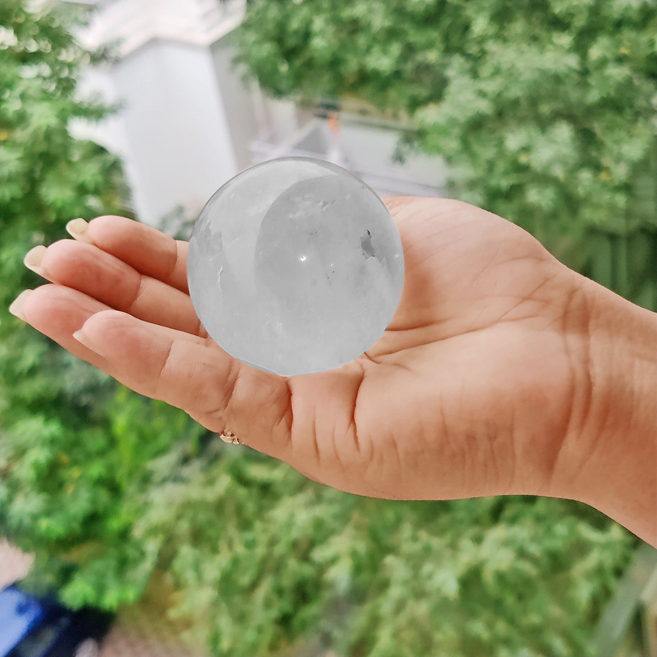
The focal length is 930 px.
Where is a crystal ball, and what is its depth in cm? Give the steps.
Position in the image: (295, 267)
Endpoints: (244, 171), (345, 362)
Apparent size = sqrt((345 - 244)^2 + (362 - 171)^2) = 216 px
Physical size: about 6.3 cm
Depth = focal length * physical size / apparent size = 930 * 6.3 / 216 = 27.1 cm
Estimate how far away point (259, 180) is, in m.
0.275
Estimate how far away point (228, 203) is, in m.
0.273
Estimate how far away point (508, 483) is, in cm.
30.5
